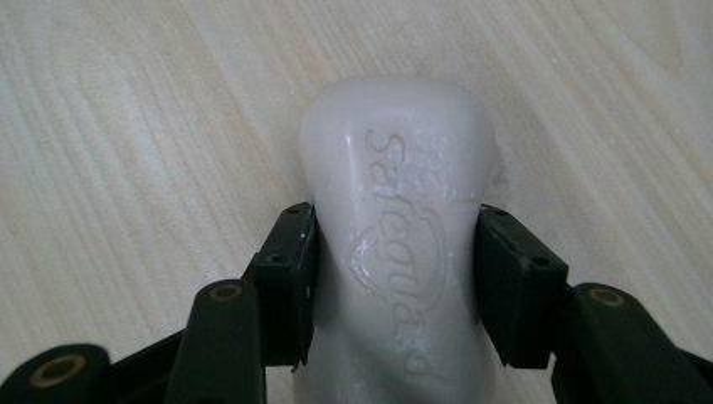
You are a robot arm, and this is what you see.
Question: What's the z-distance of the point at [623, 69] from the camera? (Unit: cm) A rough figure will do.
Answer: around 12 cm

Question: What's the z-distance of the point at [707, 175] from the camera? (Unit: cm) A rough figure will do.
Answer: around 12 cm

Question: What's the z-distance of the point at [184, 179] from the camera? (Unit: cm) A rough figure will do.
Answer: around 11 cm

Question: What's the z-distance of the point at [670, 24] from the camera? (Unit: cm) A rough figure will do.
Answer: around 12 cm

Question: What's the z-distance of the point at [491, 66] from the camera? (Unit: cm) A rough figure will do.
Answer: around 12 cm

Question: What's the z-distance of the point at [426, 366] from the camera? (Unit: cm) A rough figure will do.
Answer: around 7 cm

